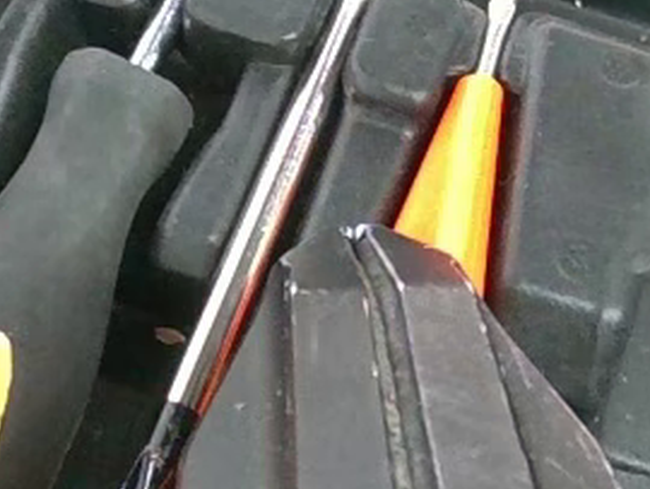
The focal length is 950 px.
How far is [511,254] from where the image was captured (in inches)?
4.34

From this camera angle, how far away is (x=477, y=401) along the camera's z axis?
0.248 feet

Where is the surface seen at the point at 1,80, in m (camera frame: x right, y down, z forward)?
(-0.039, -0.020, 0.113)

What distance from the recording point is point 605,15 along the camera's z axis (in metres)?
0.146

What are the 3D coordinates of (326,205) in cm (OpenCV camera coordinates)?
(0.0, -0.5, 11.5)

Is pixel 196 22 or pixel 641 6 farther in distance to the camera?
pixel 641 6

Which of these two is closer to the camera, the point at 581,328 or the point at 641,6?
the point at 581,328

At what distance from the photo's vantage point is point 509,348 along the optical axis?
0.310 ft

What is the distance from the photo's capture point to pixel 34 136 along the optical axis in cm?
11.7

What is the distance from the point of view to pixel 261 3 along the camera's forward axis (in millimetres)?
123

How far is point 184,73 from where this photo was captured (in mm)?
125

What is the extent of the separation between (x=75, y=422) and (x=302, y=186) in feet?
0.127

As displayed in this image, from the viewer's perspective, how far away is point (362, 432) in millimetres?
69

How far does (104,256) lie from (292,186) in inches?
0.95

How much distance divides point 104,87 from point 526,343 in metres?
0.057

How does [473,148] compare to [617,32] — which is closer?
[473,148]

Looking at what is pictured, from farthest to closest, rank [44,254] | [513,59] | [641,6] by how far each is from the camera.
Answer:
[641,6] → [513,59] → [44,254]

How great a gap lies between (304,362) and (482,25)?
0.199ft

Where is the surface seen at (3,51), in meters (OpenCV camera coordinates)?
(-0.040, -0.024, 0.115)

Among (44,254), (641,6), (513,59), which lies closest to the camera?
(44,254)

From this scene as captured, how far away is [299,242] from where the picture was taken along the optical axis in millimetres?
112

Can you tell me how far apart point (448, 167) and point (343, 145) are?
13mm
